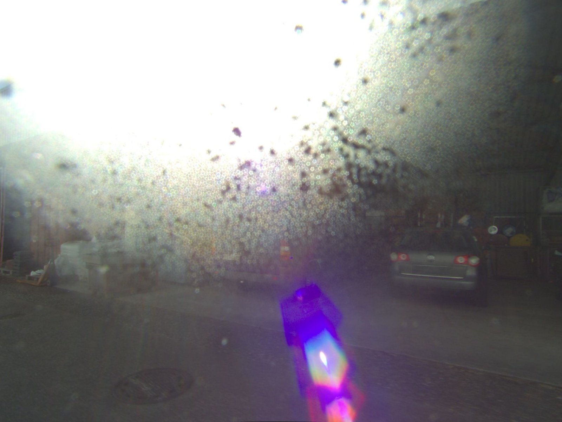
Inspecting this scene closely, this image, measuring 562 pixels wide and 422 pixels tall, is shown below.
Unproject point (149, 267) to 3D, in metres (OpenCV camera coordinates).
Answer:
(-3.08, 1.26, 7.98)

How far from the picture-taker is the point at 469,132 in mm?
11563

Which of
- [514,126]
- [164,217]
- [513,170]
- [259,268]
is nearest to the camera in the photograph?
[259,268]

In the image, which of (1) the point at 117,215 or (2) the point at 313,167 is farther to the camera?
(2) the point at 313,167

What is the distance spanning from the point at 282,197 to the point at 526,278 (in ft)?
26.0

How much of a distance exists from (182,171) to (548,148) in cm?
1738

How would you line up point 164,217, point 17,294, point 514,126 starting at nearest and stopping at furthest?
point 17,294 < point 164,217 < point 514,126

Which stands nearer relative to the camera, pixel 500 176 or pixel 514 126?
pixel 514 126

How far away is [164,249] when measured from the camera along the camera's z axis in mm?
8732

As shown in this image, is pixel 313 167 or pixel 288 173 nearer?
pixel 313 167

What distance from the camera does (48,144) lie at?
16.7 meters

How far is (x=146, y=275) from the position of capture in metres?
7.71

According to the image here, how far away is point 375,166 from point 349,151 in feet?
8.25

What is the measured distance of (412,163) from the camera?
15.9 metres

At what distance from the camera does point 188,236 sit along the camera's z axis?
8.35 m

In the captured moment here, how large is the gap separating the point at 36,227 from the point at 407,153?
553 inches

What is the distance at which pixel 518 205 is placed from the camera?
15511 mm

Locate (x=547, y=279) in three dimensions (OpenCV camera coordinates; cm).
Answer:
(779, 194, 1019)

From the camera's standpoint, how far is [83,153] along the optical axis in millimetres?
17447

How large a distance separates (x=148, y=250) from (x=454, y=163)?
13242mm

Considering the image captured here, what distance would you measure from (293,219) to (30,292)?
6.07m

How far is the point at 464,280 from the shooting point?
5.92 metres

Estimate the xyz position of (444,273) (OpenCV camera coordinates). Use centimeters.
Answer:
(292, 106, 616)
